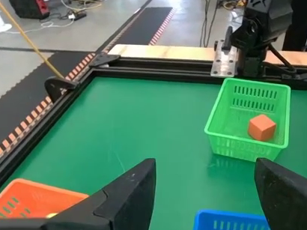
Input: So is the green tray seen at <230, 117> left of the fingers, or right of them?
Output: right
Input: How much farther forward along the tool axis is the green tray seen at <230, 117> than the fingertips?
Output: ~0.326 meters
